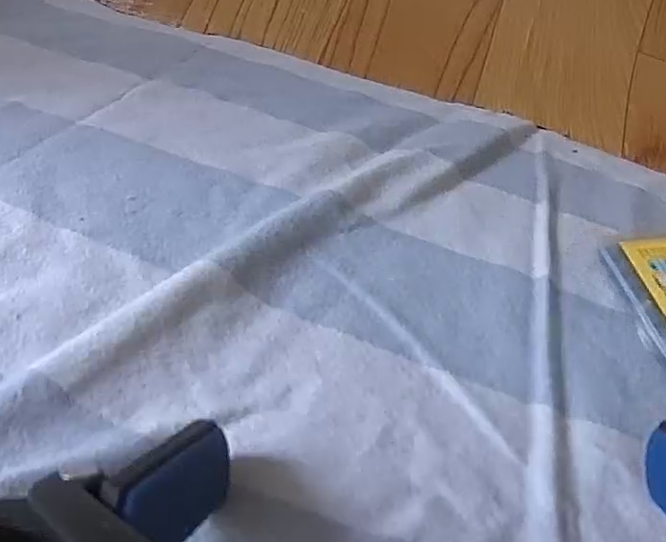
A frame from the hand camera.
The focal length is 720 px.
The spot at (x=317, y=327) is at a depth of 7.8 inches.
Looking through the camera, the spot at (x=282, y=187) is about 10.1 inches away.
The estimated depth of the spot at (x=463, y=524) from the camera is 6.0 inches.
The spot at (x=635, y=410) sits 7.5 inches from the camera.
The spot at (x=235, y=468) is at a depth of 6.1 inches.
